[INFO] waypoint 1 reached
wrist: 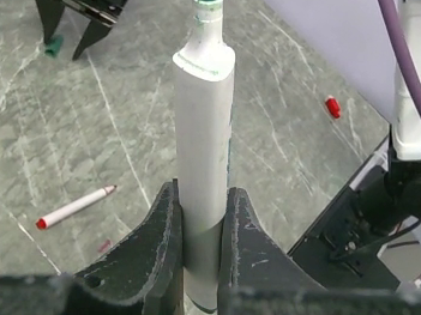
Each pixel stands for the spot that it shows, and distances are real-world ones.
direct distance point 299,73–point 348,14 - 6.6 inches
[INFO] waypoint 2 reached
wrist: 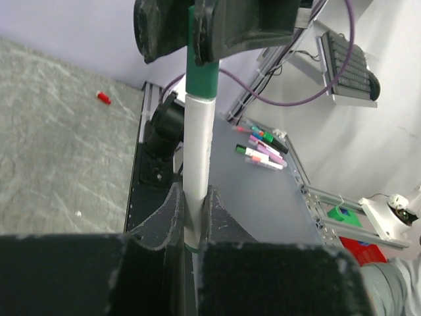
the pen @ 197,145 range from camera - 4.1 inches
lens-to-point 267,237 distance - 22.6 inches
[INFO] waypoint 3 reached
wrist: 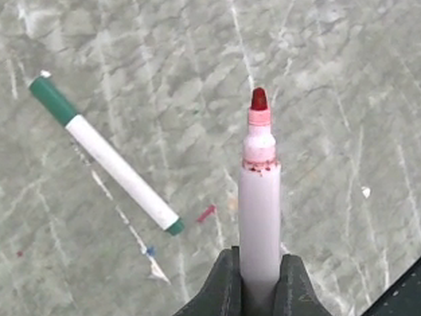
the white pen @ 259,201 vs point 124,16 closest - The white pen @ 259,201
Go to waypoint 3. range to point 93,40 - 14.1 inches
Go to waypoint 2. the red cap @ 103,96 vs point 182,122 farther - The red cap @ 103,96
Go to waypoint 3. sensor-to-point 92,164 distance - 13.3 inches
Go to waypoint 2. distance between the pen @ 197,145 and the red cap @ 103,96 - 22.8 inches
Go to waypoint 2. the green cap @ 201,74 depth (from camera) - 3.4 inches
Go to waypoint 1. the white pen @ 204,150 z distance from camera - 4.1 inches
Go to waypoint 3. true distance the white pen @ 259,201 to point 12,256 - 9.3 inches
